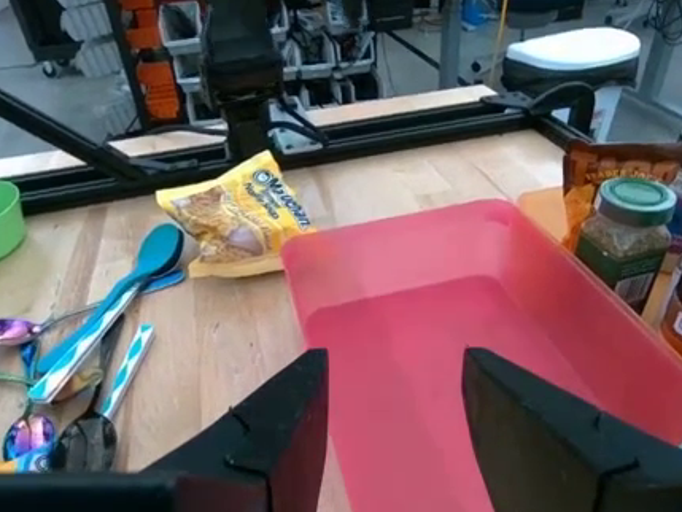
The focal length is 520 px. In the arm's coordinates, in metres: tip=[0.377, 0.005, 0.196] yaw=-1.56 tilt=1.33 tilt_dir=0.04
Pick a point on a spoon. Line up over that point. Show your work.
Spoon: pixel (85, 446)
Where the gripper would land: below the image
Offset right in the image ≈ -0.191 m
Offset up in the image ≈ 0.123 m
Image right, in the arm's axes = (cos(yaw), sin(yaw)) = (cos(-1.56), sin(-1.56)) = (0.011, -1.000)
Image up, in the arm's axes = (-sin(yaw), cos(yaw)) = (1.000, 0.011)
Move = offset right × image right + offset up × image up = -0.191 × (0.011, -1.000) + 0.123 × (1.000, 0.011) = (0.121, 0.192) m
New position = tip + move = (0.377, 0.005) + (0.121, 0.192) = (0.498, 0.197) m
Distance to move = √(0.121² + 0.192²) = 0.227 m
Already lined up (within 0.02 m)? 0.227 ≥ 0.02, so no
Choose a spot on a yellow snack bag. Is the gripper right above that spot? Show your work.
Yellow snack bag: pixel (237, 212)
Where the gripper would land: below the image
Offset right in the image ≈ -0.118 m
Offset up in the image ≈ 0.326 m
Image right, in the arm's axes = (cos(yaw), sin(yaw)) = (cos(-1.56), sin(-1.56)) = (0.011, -1.000)
Image up, in the arm's axes = (-sin(yaw), cos(yaw)) = (1.000, 0.011)
Move = offset right × image right + offset up × image up = -0.118 × (0.011, -1.000) + 0.326 × (1.000, 0.011) = (0.325, 0.122) m
New position = tip + move = (0.377, 0.005) + (0.325, 0.122) = (0.702, 0.127) m
Distance to move = √(0.325² + 0.122²) = 0.347 m
Lined up (within 0.02 m)? 0.347 ≥ 0.02, so no
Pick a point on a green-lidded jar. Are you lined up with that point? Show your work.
Green-lidded jar: pixel (622, 247)
Where the gripper would land: below the image
Offset right in the image ≈ 0.154 m
Offset up in the image ≈ 0.199 m
Image right, in the arm's axes = (cos(yaw), sin(yaw)) = (cos(-1.56), sin(-1.56)) = (0.011, -1.000)
Image up, in the arm's axes = (-sin(yaw), cos(yaw)) = (1.000, 0.011)
Move = offset right × image right + offset up × image up = 0.154 × (0.011, -1.000) + 0.199 × (1.000, 0.011) = (0.201, -0.152) m
New position = tip + move = (0.377, 0.005) + (0.201, -0.152) = (0.578, -0.147) m
Distance to move = √(0.201² + (-0.152)²) = 0.252 m
Lined up (within 0.02 m)? 0.252 ≥ 0.02, so no
